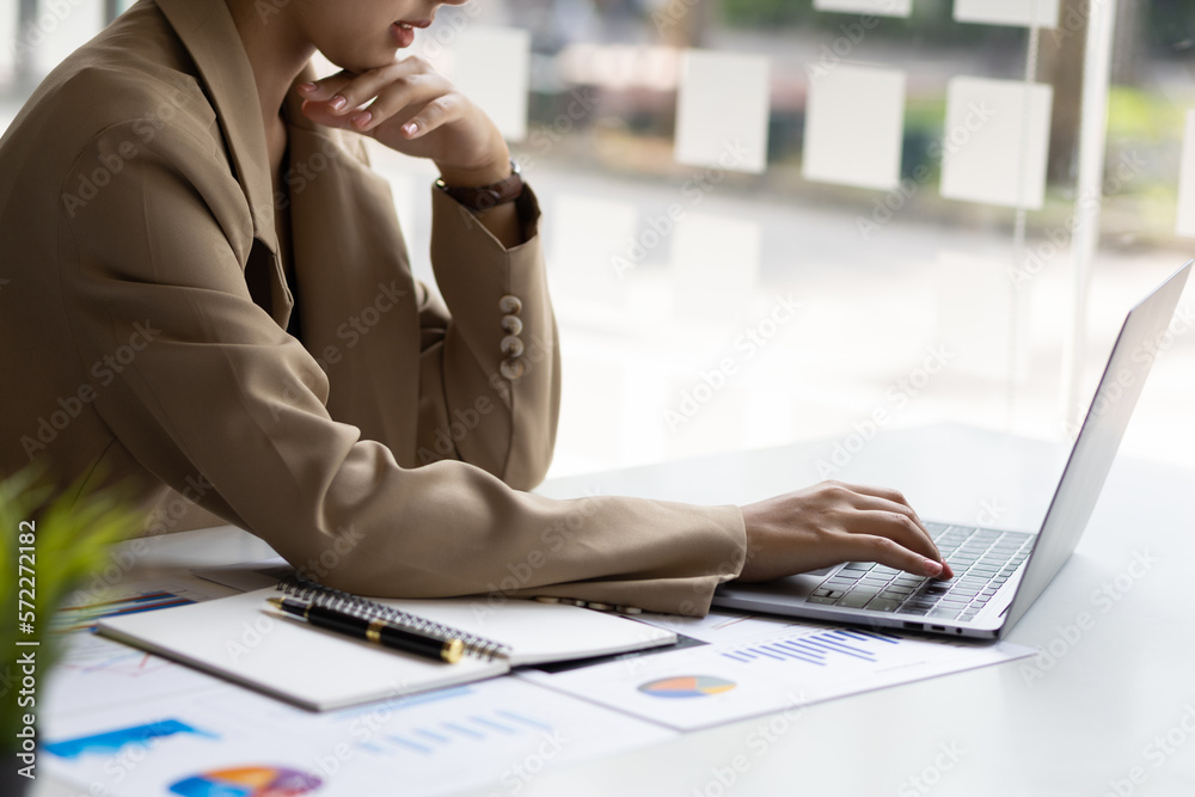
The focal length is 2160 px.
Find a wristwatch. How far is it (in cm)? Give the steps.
Location: (488, 191)
Edges: (437, 188), (522, 184)
Size in pixels = sqrt((522 - 437)^2 + (188 - 184)^2) = 85 px
Physical size: about 7.4 cm
Depth = focal length * physical size / size in pixels = 2160 * 7.4 / 85 = 188.0 cm
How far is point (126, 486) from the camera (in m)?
1.55
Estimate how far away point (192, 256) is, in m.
1.43
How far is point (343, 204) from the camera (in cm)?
183.5
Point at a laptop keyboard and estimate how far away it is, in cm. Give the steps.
Location: (933, 595)
Edges: (812, 602), (1031, 547)
Size in pixels = sqrt((1031 - 812)^2 + (602 - 547)^2) = 226 px
Physical size: about 15.7 cm
Depth = focal length * physical size / size in pixels = 2160 * 15.7 / 226 = 150.1 cm
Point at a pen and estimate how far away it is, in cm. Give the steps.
Location: (373, 631)
Edges: (270, 600), (459, 655)
Size in pixels = sqrt((459 - 270)^2 + (655 - 600)^2) = 197 px
Physical size: about 11.8 cm
Depth = focal length * physical size / size in pixels = 2160 * 11.8 / 197 = 129.4 cm
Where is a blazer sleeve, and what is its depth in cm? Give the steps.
Location: (292, 441)
Edges: (62, 250), (698, 613)
Size in pixels = sqrt((698 - 62)^2 + (613 - 250)^2) = 732 px
Physical size: about 48.1 cm
Depth = focal length * physical size / size in pixels = 2160 * 48.1 / 732 = 141.9 cm
